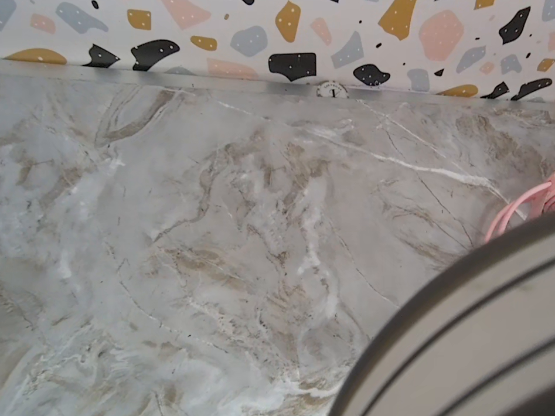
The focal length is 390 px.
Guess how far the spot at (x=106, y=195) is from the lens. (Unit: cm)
37.4 cm

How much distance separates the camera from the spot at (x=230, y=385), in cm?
30.3 cm

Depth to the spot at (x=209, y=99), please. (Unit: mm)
447 mm

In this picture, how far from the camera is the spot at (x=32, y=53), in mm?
454 mm

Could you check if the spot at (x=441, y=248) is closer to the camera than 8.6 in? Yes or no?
No

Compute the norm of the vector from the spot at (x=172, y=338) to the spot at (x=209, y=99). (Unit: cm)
23.9 cm

